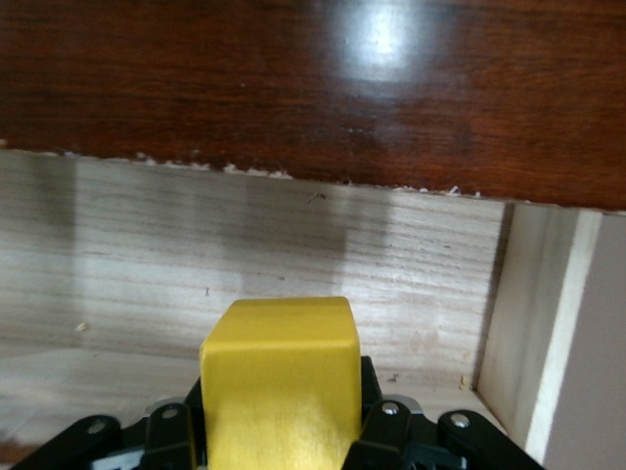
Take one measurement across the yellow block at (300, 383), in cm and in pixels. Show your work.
Real size ≈ 5.0 cm
Endpoints: (201, 383), (360, 383)
Size in pixels = 360 - 201 = 159 px
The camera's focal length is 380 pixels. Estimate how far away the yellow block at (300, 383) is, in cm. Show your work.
Distance = focal length · real size / size in pixels = 380 · 5.0 / 159 = 11.9 cm
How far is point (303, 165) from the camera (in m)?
0.114
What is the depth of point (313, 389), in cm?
11.9
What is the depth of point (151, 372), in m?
0.199
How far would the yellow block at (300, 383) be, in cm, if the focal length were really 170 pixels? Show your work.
Distance = focal length · real size / size in pixels = 170 · 5.0 / 159 = 5.3 cm
